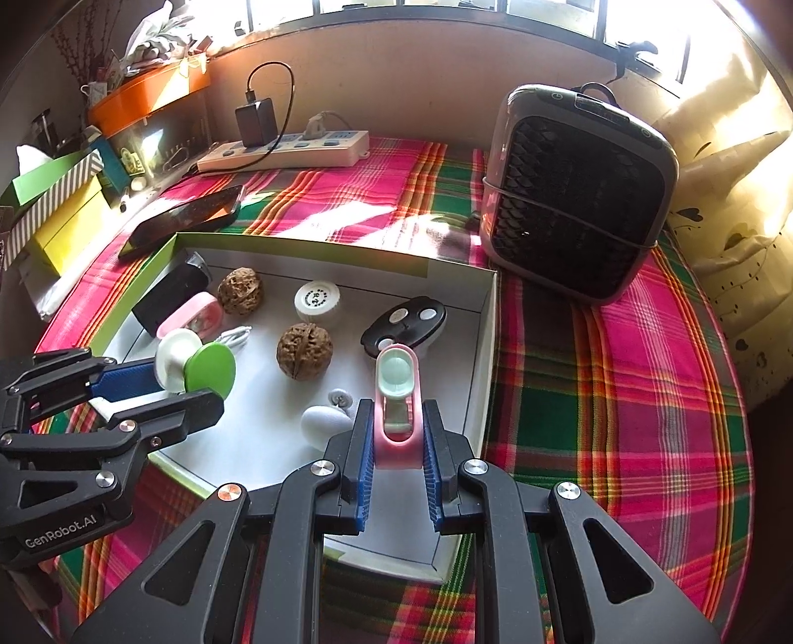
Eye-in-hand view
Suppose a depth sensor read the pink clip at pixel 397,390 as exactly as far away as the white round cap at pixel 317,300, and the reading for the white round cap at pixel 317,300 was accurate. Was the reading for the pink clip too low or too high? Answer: too high
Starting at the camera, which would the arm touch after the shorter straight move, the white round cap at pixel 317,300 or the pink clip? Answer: the pink clip
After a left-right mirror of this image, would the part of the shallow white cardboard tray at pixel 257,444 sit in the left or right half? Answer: right
